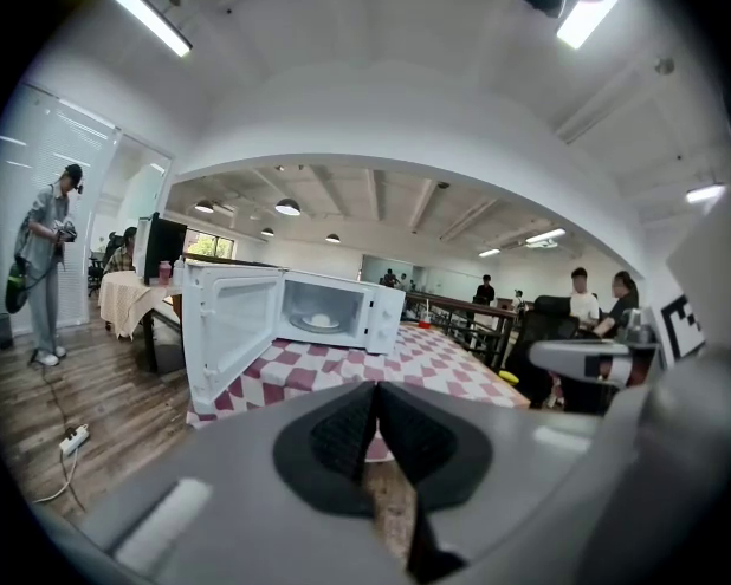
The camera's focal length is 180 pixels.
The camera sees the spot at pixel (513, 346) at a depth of 4.0 feet.
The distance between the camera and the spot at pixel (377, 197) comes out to 15.8 feet.
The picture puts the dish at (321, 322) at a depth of 2.3 feet.
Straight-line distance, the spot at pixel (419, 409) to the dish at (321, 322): 2.2 feet.
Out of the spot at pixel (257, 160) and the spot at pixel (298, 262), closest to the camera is the spot at pixel (257, 160).
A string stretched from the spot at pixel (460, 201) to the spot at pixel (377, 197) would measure 7.5 feet.
